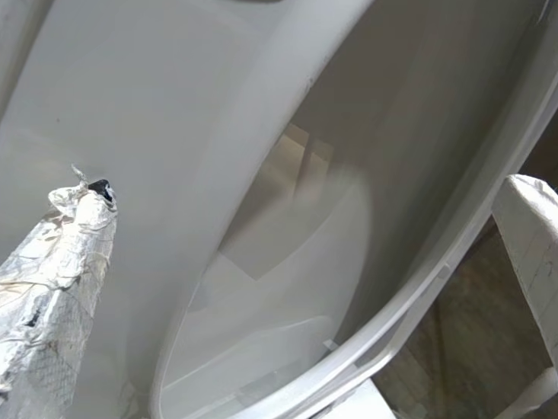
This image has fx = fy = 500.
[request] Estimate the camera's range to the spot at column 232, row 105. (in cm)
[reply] Around 13.7 centimetres.
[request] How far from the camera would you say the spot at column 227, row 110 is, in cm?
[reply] Around 13.8 centimetres.
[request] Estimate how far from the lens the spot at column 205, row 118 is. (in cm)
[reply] Around 13.9 centimetres.
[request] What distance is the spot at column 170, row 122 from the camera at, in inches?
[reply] Around 5.3 inches.
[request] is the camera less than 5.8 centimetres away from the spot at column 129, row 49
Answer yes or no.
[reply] No.
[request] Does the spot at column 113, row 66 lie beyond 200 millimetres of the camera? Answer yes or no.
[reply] No.
